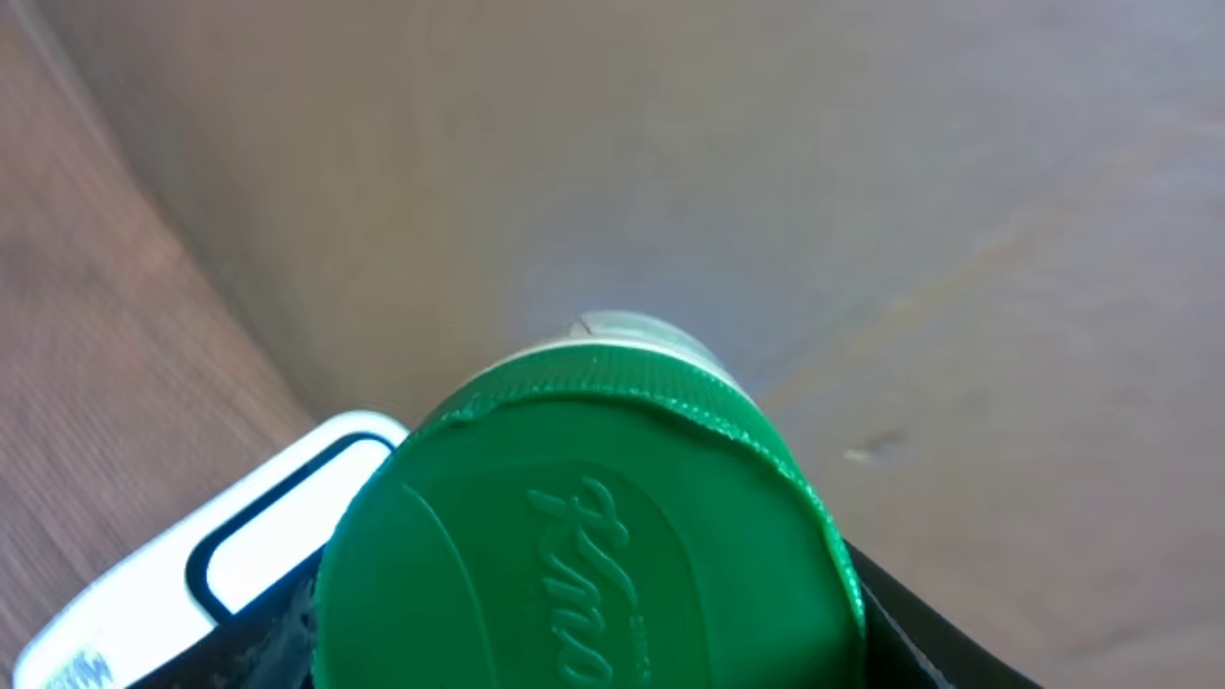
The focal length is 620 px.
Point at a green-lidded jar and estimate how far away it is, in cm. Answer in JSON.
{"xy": [584, 544], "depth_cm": 6.9}
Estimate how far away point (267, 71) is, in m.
0.307
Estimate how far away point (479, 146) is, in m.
0.264
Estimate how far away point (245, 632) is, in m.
0.066
